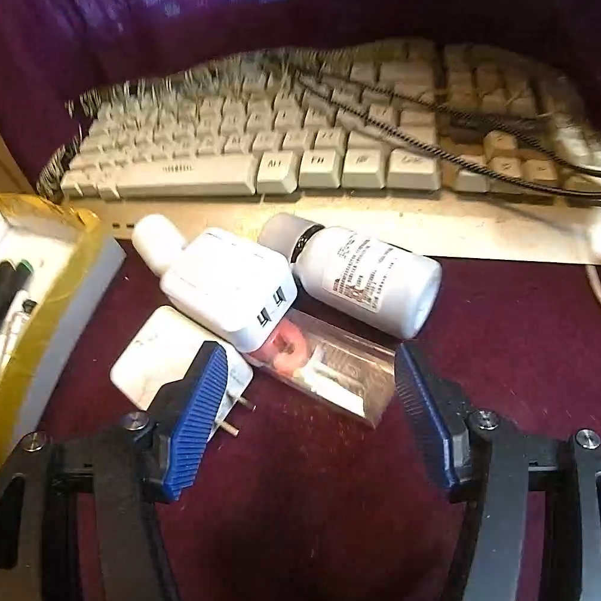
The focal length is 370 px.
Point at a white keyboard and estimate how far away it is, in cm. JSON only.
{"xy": [268, 159], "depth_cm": 19.6}
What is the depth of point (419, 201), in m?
0.182
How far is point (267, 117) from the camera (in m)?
0.215
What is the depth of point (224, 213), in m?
0.210
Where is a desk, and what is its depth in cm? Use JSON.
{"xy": [537, 339], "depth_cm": 13.2}
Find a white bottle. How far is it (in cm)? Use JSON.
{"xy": [370, 279], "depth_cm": 13.4}
